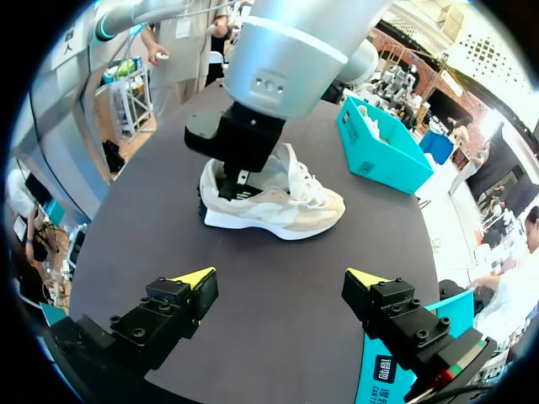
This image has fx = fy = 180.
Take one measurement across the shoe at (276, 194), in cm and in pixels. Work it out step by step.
True size ≈ 21.0 cm
Edge pixels: (207, 210), (321, 185)
Size in pixels = √((321 - 207)² + (210 - 185)²) = 117 px
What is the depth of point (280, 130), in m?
0.171
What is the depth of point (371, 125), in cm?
55.2
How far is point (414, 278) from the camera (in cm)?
35.4
